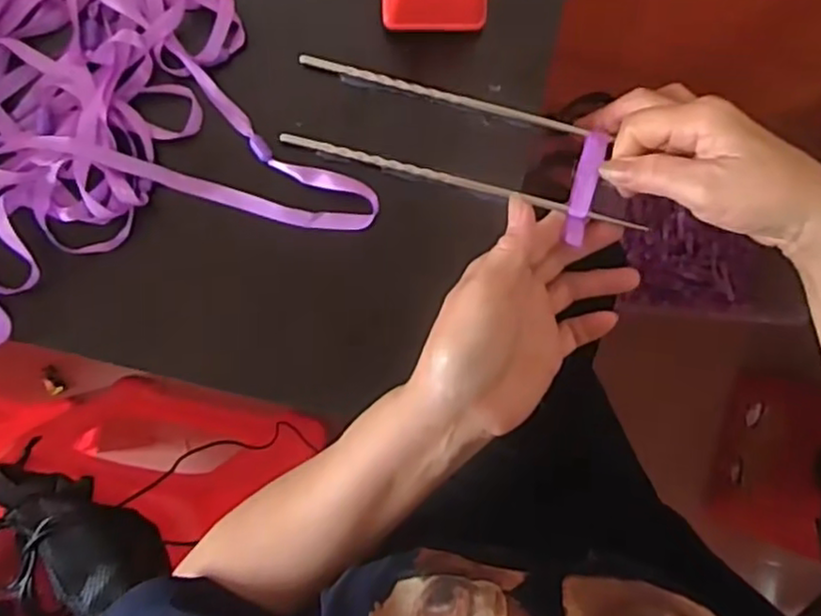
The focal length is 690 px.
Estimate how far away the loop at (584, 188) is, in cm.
41.1
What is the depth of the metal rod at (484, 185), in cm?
41.5
